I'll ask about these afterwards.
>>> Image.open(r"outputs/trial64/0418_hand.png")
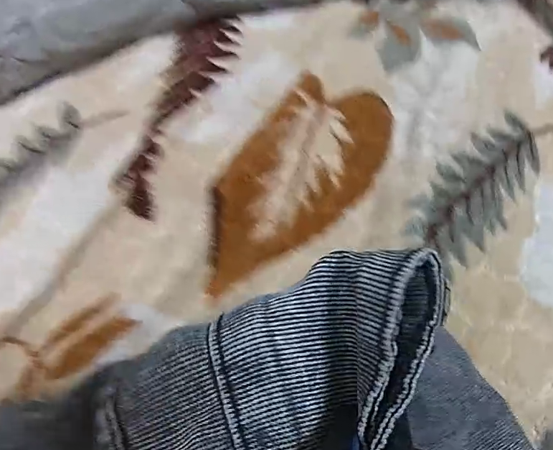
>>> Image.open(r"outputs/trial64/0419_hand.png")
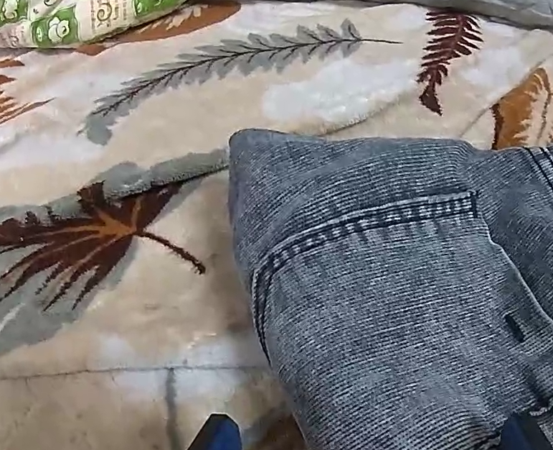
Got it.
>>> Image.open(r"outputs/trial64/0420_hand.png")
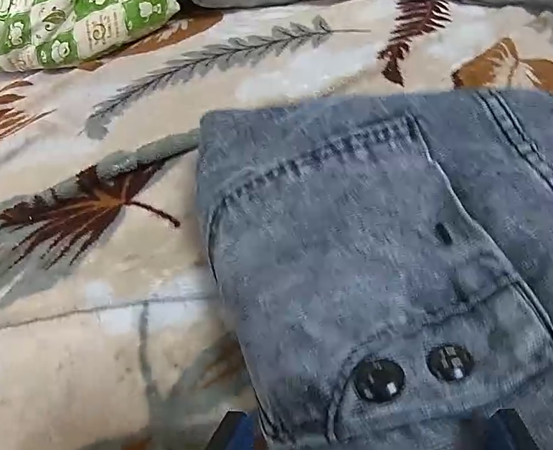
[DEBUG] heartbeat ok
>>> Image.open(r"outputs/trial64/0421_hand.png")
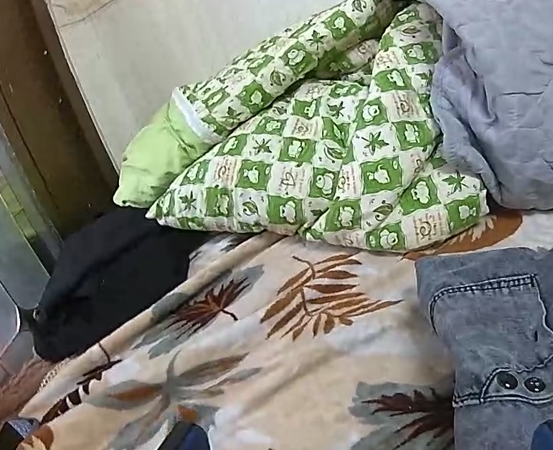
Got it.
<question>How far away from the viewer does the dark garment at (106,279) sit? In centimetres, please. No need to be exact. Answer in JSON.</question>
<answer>{"estimate_cm": 57}</answer>
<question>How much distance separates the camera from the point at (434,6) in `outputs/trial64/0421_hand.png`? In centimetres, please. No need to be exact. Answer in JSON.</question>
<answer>{"estimate_cm": 44}</answer>
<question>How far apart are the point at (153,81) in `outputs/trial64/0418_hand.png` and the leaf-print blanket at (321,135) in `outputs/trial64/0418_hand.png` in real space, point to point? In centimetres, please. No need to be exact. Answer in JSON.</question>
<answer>{"estimate_cm": 14}</answer>
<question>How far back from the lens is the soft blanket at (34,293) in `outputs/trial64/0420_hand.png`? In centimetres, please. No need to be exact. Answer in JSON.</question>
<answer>{"estimate_cm": 21}</answer>
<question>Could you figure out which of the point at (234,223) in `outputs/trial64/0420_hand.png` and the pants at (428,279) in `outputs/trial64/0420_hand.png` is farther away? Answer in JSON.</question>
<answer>{"estimate": "point at (234,223) in `outputs/trial64/0420_hand.png`"}</answer>
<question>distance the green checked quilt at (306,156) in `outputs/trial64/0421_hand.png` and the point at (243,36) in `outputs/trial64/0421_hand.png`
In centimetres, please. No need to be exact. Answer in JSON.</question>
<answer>{"estimate_cm": 50}</answer>
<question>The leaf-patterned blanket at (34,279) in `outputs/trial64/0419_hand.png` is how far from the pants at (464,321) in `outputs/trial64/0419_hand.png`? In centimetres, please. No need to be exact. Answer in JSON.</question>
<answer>{"estimate_cm": 19}</answer>
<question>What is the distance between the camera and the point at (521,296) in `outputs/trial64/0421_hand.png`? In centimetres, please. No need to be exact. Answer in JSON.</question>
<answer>{"estimate_cm": 29}</answer>
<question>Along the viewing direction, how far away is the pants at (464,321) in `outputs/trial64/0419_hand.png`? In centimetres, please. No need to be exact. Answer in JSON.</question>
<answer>{"estimate_cm": 13}</answer>
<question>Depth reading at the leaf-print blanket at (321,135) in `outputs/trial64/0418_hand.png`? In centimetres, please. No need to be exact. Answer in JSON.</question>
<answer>{"estimate_cm": 28}</answer>
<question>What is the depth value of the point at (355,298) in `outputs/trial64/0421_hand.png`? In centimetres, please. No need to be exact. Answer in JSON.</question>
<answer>{"estimate_cm": 44}</answer>
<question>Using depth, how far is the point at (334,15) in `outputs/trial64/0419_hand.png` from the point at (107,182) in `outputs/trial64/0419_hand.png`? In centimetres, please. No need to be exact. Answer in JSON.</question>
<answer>{"estimate_cm": 26}</answer>
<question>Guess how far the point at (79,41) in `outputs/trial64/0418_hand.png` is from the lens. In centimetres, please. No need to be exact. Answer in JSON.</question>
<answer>{"estimate_cm": 30}</answer>
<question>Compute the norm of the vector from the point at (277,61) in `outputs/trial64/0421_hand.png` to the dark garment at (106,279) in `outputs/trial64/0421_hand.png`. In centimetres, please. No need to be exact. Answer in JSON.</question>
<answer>{"estimate_cm": 36}</answer>
